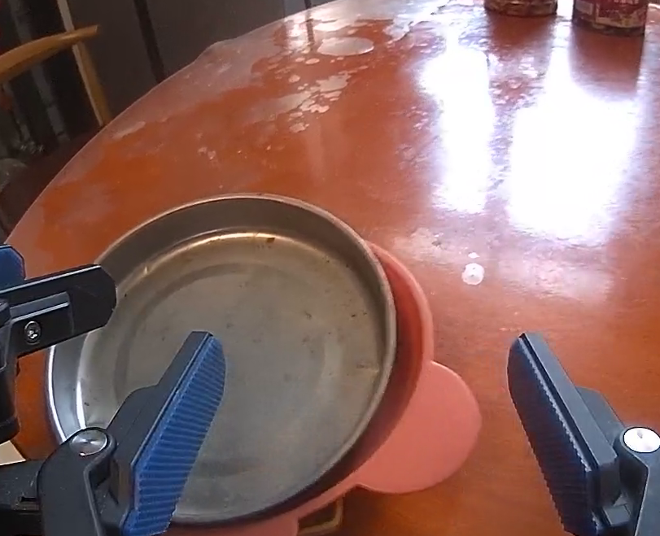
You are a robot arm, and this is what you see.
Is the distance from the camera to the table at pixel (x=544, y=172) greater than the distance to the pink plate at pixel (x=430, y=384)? yes
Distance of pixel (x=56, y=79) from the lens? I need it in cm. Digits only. 151.4
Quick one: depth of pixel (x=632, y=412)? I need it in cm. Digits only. 17.0
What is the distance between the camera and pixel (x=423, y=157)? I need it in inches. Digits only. 12.6
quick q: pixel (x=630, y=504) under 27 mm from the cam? no
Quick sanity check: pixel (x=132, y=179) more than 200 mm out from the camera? yes
